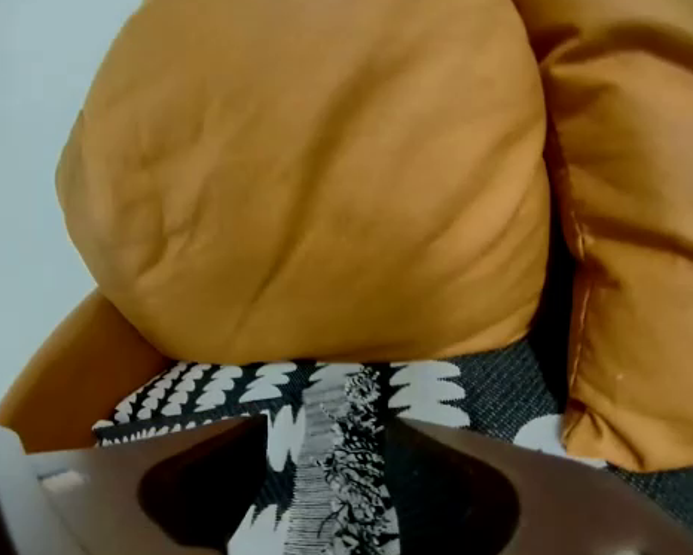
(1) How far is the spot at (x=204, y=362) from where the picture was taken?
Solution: ~8.7 in
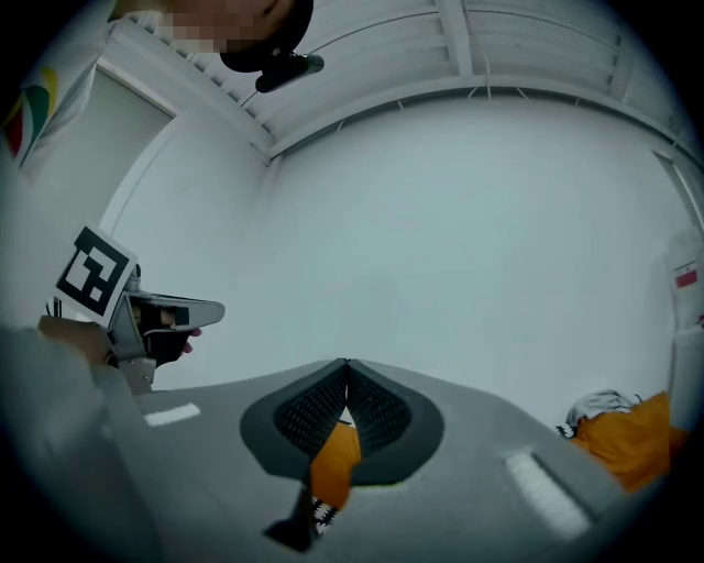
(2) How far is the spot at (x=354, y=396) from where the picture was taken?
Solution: ~3.7 in
